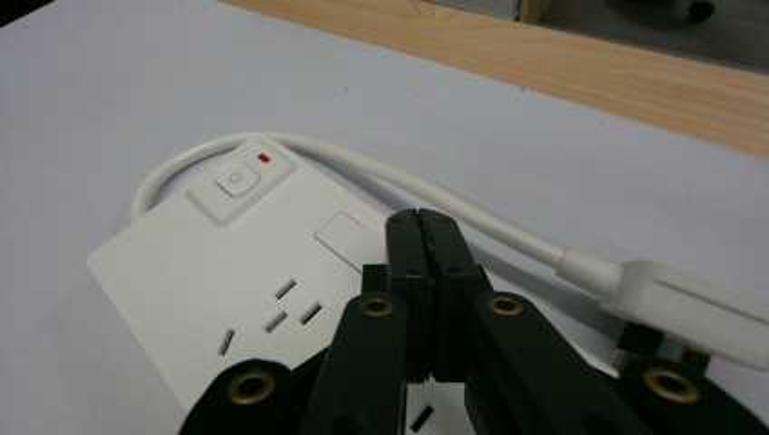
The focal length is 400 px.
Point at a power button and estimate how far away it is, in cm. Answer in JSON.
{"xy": [236, 176], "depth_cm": 15.5}
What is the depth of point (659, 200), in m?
0.161
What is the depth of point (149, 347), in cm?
12.1
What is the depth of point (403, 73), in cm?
23.0
